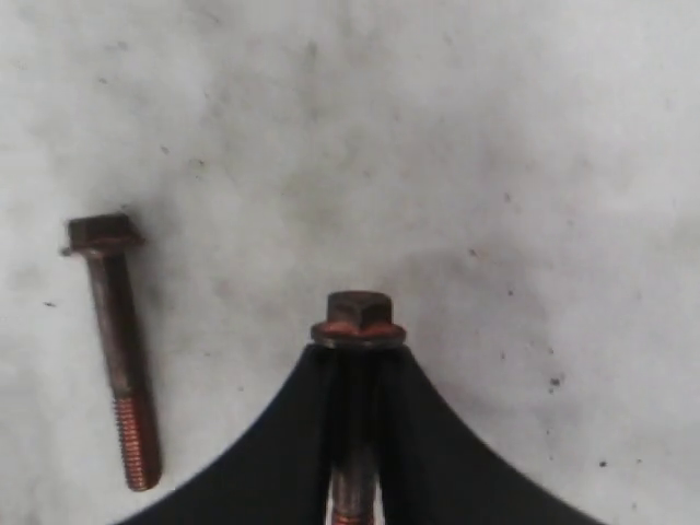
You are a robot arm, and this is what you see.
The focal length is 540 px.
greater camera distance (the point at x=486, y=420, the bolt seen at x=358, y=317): The point at x=486, y=420
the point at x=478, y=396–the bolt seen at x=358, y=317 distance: 45 millimetres
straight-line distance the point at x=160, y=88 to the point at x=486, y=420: 119 millimetres
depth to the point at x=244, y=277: 144 millimetres
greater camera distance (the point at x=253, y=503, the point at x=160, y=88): The point at x=160, y=88
